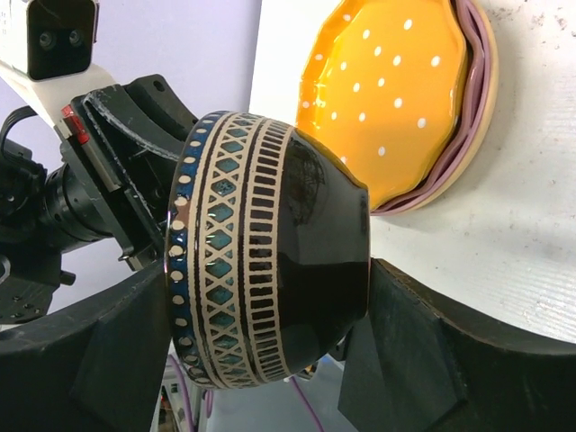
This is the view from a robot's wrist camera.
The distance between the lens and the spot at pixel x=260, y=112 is 656 millimetres.
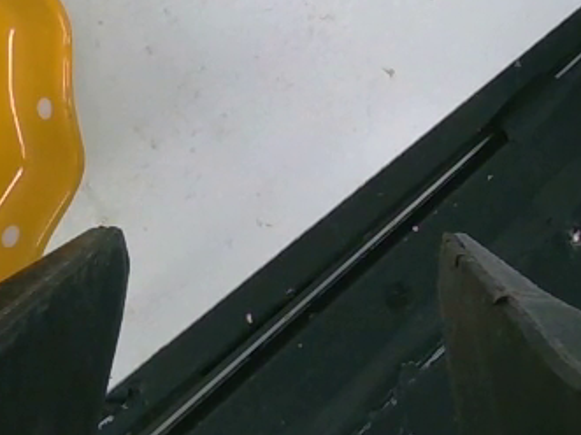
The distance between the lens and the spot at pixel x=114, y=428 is 318 millimetres.
